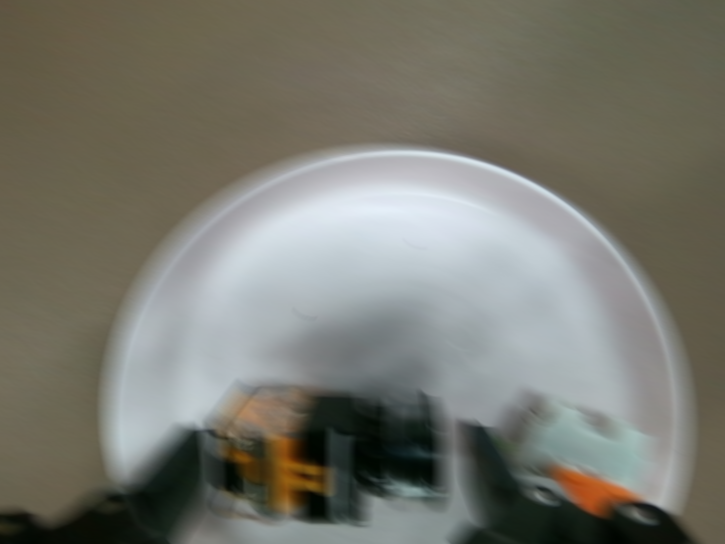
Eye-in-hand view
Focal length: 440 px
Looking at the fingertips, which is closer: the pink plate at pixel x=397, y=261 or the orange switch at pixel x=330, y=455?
the orange switch
